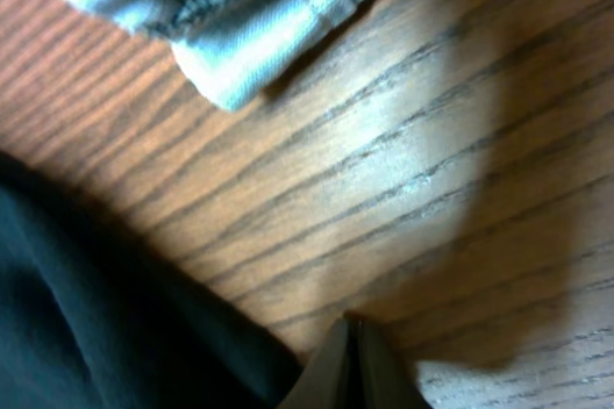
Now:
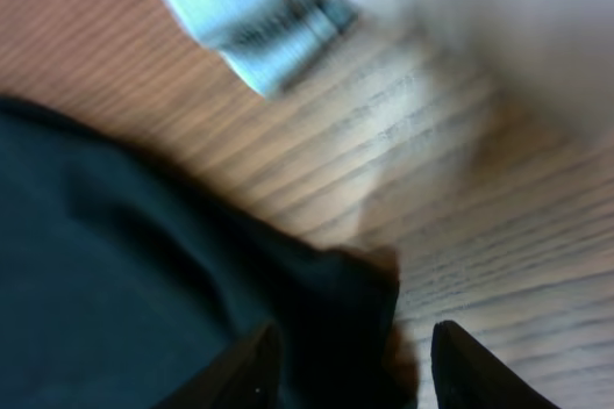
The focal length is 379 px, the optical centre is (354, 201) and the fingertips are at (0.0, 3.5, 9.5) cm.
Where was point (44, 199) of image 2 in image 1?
out of view
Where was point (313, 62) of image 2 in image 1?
[310, 57]
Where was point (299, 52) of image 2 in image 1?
[288, 42]
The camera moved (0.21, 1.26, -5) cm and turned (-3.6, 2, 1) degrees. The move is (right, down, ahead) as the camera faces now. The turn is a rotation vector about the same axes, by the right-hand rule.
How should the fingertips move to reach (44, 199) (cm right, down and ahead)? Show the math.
Same point in image 1: out of view, so can't triangulate
Depth ≈ 17.0 cm
Right of the camera ≈ -14.1 cm
Down from the camera ≈ -0.1 cm
Offset = (right, down, depth) − fingertips = (-14.1, -0.1, 17.0) − (0.0, 3.5, 9.5) = (-14.1, -3.6, 7.5) cm
Between the fingers? no
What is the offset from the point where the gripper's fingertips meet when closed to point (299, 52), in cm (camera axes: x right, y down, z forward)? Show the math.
Same point in image 1: (288, 42)
Lens distortion: small
With the camera's turn undone = (288, 42) rotated by (3.6, -2, -1) degrees = (269, 13)
Disparity in y = 13 − 52 = -39 px
Pixels from centre = 13 − 201 = -188 px
Depth = (focal length × move down − pixels from centre × move ahead) ÷ disparity = (379 × 1.26 − (-188) × (-5)) ÷ (-39) = (477.54 − 940) ÷ (-39) = -462.46 ÷ (-39) = 11.9 cm
Right of the camera = (x − centre x) × depth ÷ focal length = (299 − 354) × 11.9 ÷ 379 = -1.7 cm
Down from the camera = (y − centre y) × depth ÷ focal length = (52 − 201) × 11.9 ÷ 379 = -4.7 cm
Offset = (right, down, depth) − fingertips = (-1.7, -4.7, 11.9) − (0.0, 3.5, 9.5) = (-1.7, -8.2, 2.4) cm
Between the fingers? no
